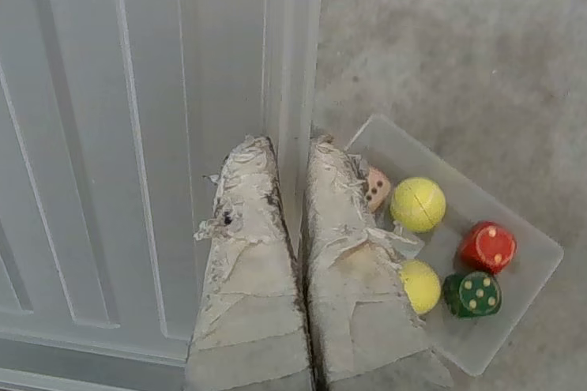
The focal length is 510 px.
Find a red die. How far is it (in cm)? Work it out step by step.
Location: (486, 249)
Endpoints: (477, 268), (499, 225)
Apparent size = √((499 - 477)² + (268 - 225)²) = 48 px
True size ≈ 5.5 cm
Depth = focal length × true size / apparent size = 510 × 5.5 / 48 = 58.4 cm
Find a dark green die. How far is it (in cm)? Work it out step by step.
Location: (472, 295)
Endpoints: (469, 272), (474, 316)
Apparent size = √((474 - 469)² + (316 - 272)²) = 44 px
True size ≈ 4.8 cm
Depth = focal length × true size / apparent size = 510 × 4.8 / 44 = 55.6 cm
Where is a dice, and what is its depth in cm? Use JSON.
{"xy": [381, 186], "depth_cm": 59.5}
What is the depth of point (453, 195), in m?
0.594
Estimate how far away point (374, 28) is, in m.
0.708
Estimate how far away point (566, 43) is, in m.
0.691
